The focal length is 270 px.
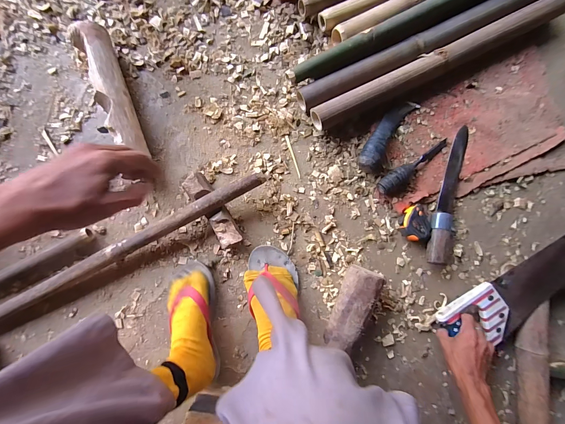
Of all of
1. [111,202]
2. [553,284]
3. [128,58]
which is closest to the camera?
[111,202]

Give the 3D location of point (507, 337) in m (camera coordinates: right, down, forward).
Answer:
(0.452, 0.252, 0.541)

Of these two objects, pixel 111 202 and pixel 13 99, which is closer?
pixel 111 202

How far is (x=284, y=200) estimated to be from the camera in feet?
1.90

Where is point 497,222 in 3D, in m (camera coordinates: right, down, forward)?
(0.467, 0.024, 0.584)

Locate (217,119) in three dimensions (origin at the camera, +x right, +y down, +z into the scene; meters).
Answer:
(-0.141, -0.200, 0.585)

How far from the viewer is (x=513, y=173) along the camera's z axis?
0.59m

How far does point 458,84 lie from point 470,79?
32mm

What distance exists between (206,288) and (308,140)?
14.77 inches

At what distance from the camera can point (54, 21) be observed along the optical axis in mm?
565

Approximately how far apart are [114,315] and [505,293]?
0.78 metres

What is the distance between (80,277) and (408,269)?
0.67 meters

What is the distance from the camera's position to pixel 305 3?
0.56 metres

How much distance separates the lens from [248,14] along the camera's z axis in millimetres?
604

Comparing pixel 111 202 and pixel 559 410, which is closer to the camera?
pixel 111 202

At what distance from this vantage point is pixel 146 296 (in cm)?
55.4

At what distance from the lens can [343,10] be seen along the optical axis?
567 millimetres

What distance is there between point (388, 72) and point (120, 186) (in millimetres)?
614

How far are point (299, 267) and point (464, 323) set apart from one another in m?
0.33

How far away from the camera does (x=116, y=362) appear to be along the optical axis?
357 millimetres

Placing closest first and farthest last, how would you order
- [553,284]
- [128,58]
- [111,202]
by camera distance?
[111,202]
[553,284]
[128,58]

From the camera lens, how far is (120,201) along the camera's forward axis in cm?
25.2
